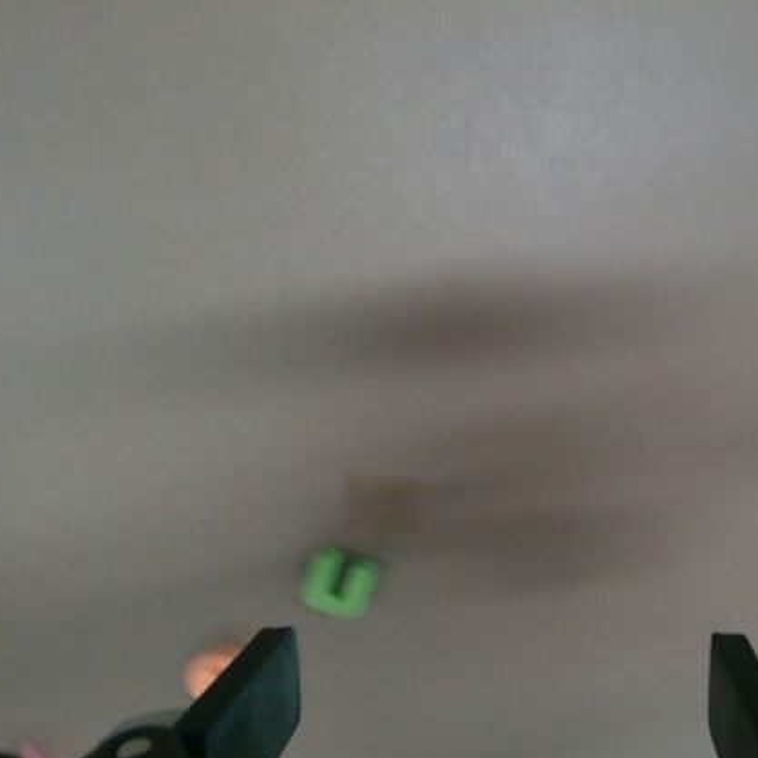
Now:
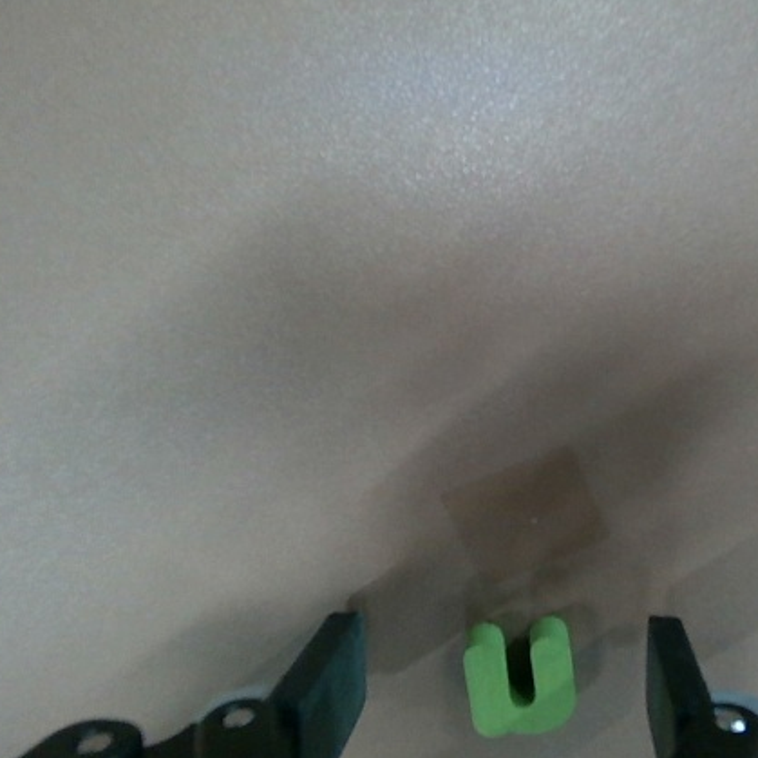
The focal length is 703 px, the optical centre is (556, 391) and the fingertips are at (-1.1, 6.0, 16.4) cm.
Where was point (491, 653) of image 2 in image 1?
[325, 561]
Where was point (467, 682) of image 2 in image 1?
[306, 573]
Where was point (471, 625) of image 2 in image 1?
[320, 543]
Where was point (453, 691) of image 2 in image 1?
[293, 573]
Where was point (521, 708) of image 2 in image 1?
[336, 600]
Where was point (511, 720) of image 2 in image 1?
[326, 604]
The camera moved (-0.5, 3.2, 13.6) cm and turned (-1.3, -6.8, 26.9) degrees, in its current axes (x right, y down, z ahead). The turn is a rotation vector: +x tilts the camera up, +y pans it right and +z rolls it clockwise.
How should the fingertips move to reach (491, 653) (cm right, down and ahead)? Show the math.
In image 1: (325, 561)
Lens distortion: small
Corrected for the turn = (325, 561) rotated by (1.3, 6.8, -26.9) degrees = (507, 605)
Disparity in y = 605 − 653 = -48 px
Pixels from centre = 605 − 391 = 214 px
Depth = (focal length × move down − pixels from centre × move ahead) / disparity = (703 × 3.2 − 214 × 13.6) / (-48) = (2249.6 − 2910.4) / (-48) = -660.8 / (-48) = 13.8 cm
Right of the camera = (x − centre x) × depth / focal length = (491 − 556) × 13.8 / 703 = -1.3 cm
Down from the camera = (y − centre y) × depth / focal length = (653 − 391) × 13.8 / 703 = 5.1 cm
From the fingertips = (right, down, depth) − fingertips = (-1.3, 5.1, 13.8) − (-1.1, 6.0, 16.4) = (-0.2, -0.9, -2.6) cm
Would the fingertips close on that exact spot? maybe
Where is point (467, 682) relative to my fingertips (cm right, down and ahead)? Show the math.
In image 1: (306, 573)
Lens distortion: small
Corrected for the turn = (306, 573) rotated by (1.3, 6.8, -26.9) degrees = (496, 623)
Disparity in y = 623 − 682 = -59 px
Pixels from centre = 623 − 391 = 232 px
Depth = (focal length × move down − pixels from centre × move ahead) / disparity = (703 × 3.2 − 232 × 13.6) / (-59) = (2249.6 − 3155.2) / (-59) = -905.6 / (-59) = 15.3 cm
Right of the camera = (x − centre x) × depth / focal length = (467 − 556) × 15.3 / 703 = -1.9 cm
Down from the camera = (y − centre y) × depth / focal length = (682 − 391) × 15.3 / 703 = 6.3 cm
From the fingertips = (right, down, depth) − fingertips = (-1.9, 6.3, 15.3) − (-1.1, 6.0, 16.4) = (-0.8, 0.3, -1.1) cm
Would the fingertips close on that exact spot? yes
